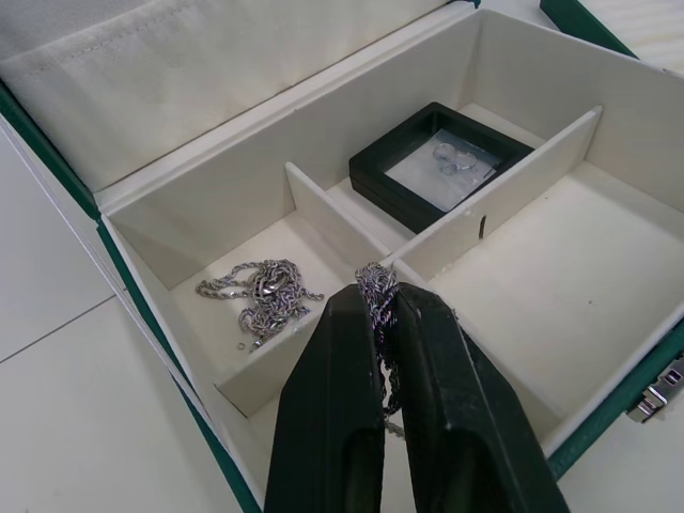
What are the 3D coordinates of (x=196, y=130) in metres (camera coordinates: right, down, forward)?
(-0.068, -0.058, 0.191)

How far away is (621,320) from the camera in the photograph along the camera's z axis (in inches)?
6.79

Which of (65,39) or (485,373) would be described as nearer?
(485,373)

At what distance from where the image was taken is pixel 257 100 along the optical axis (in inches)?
7.89

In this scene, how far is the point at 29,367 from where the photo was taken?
20.8 cm

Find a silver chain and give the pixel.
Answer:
[260,294]

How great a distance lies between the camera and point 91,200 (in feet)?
0.551

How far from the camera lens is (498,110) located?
24.9 centimetres

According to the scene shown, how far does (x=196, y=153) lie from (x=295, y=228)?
0.062m

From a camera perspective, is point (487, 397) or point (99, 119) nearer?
point (487, 397)

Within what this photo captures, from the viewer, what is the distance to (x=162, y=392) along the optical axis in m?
0.185

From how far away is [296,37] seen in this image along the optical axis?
196mm

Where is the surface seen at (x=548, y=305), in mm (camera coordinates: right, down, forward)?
(89, 21, 180)

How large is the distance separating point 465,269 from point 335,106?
10.0 cm

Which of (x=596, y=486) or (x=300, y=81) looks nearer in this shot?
(x=596, y=486)

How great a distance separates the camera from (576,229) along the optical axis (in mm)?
201

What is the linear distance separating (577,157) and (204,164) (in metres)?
0.185

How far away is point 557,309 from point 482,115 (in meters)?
0.132
